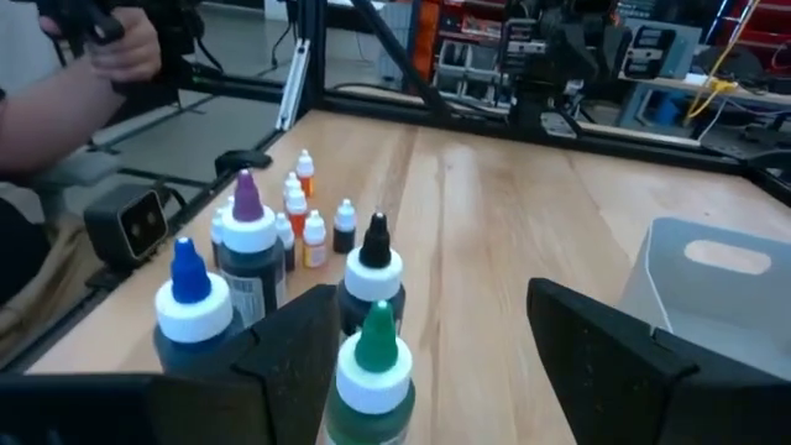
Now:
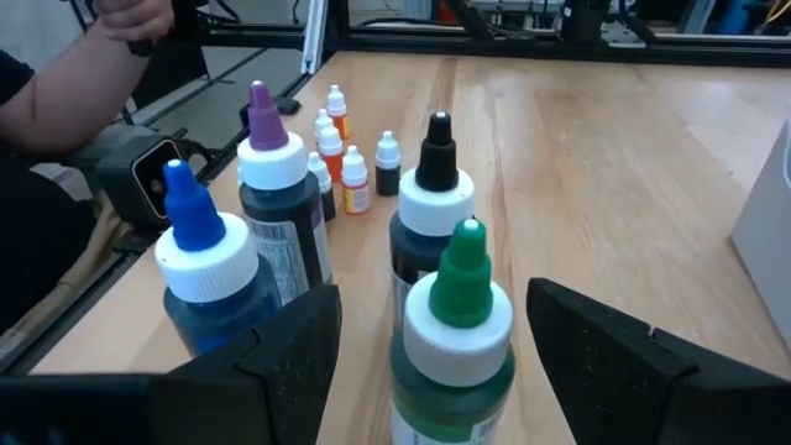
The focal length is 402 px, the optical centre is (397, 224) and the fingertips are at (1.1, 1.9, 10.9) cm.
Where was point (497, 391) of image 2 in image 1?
[400, 418]
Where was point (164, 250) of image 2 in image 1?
[164, 301]
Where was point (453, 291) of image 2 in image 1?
[370, 347]
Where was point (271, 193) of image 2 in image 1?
[245, 255]
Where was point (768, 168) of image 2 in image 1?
[638, 261]
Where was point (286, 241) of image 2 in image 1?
[252, 293]
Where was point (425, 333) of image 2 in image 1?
[350, 374]
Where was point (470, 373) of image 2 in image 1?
[379, 405]
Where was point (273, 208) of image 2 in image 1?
[246, 267]
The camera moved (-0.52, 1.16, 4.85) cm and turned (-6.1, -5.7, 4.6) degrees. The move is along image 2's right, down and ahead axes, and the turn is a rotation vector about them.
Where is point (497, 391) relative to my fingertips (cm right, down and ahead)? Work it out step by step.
In image 1: (400, 418)
Lens distortion: small
Corrected for the turn = (400, 418) rotated by (6.1, 5.7, -4.6) degrees = (452, 366)
Parallax in x = 452 − 497 = -45 px
Pixels from centre = 452 − 397 = 55 px
Depth = (focal length × move right − pixels from centre × move ahead) / parallax = (402 × (-0.52) − 55 × 4.85) / (-45) = (-209.04 − 266.75) / (-45) = -475.79 / (-45) = 10.6 cm
Right of the camera = (x − centre x) × depth / focal length = (497 − 397) × 10.6 / 402 = 2.6 cm
Down from the camera = (y − centre y) × depth / focal length = (391 − 224) × 10.6 / 402 = 4.4 cm
Offset = (right, down, depth) − fingertips = (2.6, 4.4, 10.6) − (1.1, 1.9, 10.9) = (1.5, 2.5, -0.3) cm
If I closed now, would that point be between the fingertips? no
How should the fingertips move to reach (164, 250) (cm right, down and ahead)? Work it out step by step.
In image 1: (164, 301)
Lens distortion: small
Corrected for the turn = (164, 301) rotated by (6.1, 5.7, -4.6) degrees = (223, 270)
Parallax in x = 223 − 164 = 59 px
Pixels from centre = 223 − 397 = -174 px
Depth = (focal length × move right − pixels from centre × move ahead) / parallax = (402 × (-0.52) − (-174) × 4.85) / 59 = (-209.04 − (-843.9)) / 59 = 634.86 / 59 = 10.8 cm
Right of the camera = (x − centre x) × depth / focal length = (164 − 397) × 10.8 / 402 = -6.3 cm
Down from the camera = (y − centre y) × depth / focal length = (250 − 224) × 10.8 / 402 = 0.7 cm
Offset = (right, down, depth) − fingertips = (-6.3, 0.7, 10.8) − (1.1, 1.9, 10.9) = (-7.4, -1.2, -0.1) cm
If I closed now, would that point be between the fingertips? no
